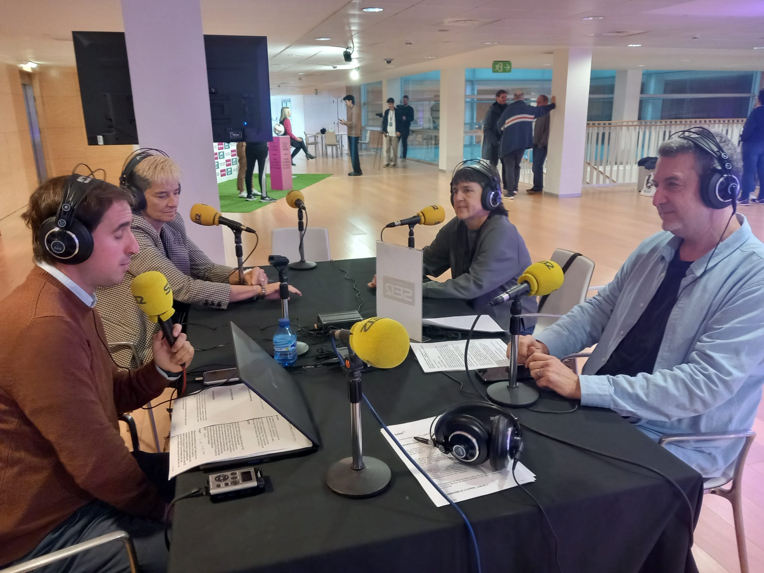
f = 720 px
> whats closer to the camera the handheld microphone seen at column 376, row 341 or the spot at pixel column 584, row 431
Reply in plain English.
Of the handheld microphone seen at column 376, row 341 and the spot at pixel column 584, row 431, the lower depth value goes to the handheld microphone seen at column 376, row 341.
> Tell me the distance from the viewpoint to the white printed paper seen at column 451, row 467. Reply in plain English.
The white printed paper seen at column 451, row 467 sits 125 cm from the camera.
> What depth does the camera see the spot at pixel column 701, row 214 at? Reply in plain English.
The spot at pixel column 701, row 214 has a depth from the camera of 158 cm.
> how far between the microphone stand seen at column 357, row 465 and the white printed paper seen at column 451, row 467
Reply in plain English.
distance from the microphone stand seen at column 357, row 465 to the white printed paper seen at column 451, row 467 is roughly 17 cm
